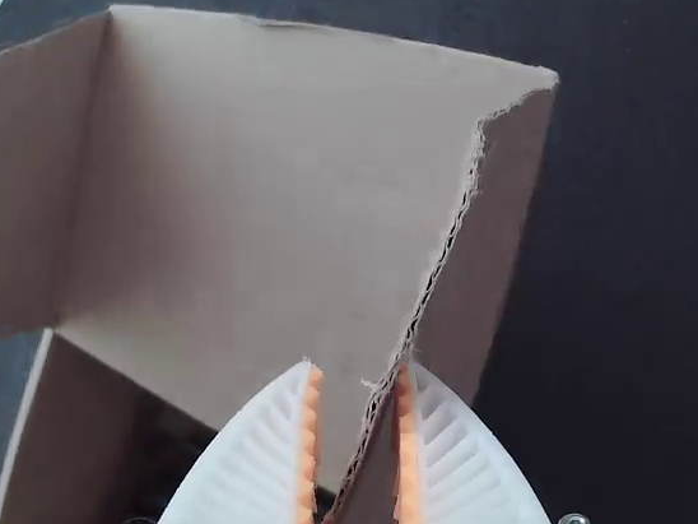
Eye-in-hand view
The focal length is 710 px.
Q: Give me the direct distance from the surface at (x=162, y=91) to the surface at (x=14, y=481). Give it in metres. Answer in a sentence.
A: The direct distance between the surface at (x=162, y=91) and the surface at (x=14, y=481) works out to 0.168m.
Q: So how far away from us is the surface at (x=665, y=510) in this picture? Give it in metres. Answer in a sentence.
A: The estimated depth of the surface at (x=665, y=510) from the camera is 0.238m.
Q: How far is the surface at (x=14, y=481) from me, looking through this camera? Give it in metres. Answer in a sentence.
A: From the look of it, the surface at (x=14, y=481) is 0.246m from the camera.
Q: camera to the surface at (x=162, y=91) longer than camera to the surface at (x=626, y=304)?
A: No.
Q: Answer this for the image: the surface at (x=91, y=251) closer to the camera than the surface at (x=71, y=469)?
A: Yes.
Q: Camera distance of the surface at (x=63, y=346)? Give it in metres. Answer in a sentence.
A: The range from the camera to the surface at (x=63, y=346) is 0.261m.
